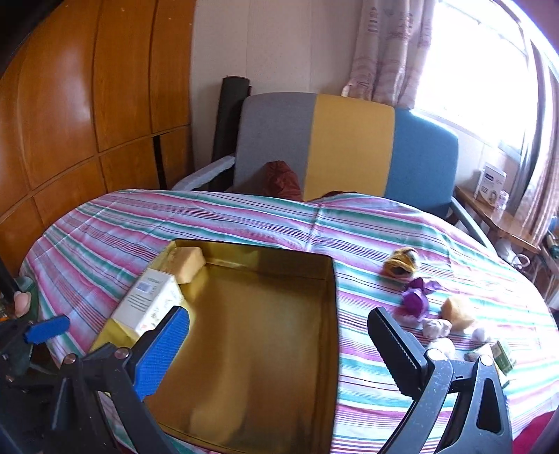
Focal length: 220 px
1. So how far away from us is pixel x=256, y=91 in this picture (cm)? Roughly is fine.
106 centimeters.
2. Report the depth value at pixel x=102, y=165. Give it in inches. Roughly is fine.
28 inches.
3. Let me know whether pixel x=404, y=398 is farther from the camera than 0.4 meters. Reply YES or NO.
NO.
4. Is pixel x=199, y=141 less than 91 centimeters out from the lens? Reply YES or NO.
NO.
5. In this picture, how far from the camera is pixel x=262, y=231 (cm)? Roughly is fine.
45 centimeters.
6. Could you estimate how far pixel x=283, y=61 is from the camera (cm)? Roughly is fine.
91 centimeters.
